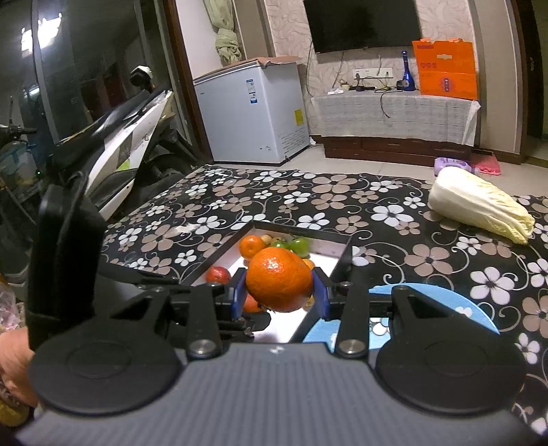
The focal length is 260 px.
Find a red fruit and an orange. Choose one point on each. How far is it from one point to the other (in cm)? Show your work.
Red fruit: pixel (219, 274), depth ≈ 33.0 cm
Orange: pixel (278, 279), depth ≈ 12.0 cm
Gap in the image plane ≈ 9.5 cm
Depth gap = 33.0 − 12.0 = 21.0 cm
Distance = √(gap in the image plane² + depth gap²) = √(9.5² + 21.0²) = 23.0 cm
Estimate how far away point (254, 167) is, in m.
2.146
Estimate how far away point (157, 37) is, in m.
1.836
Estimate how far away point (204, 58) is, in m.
2.116
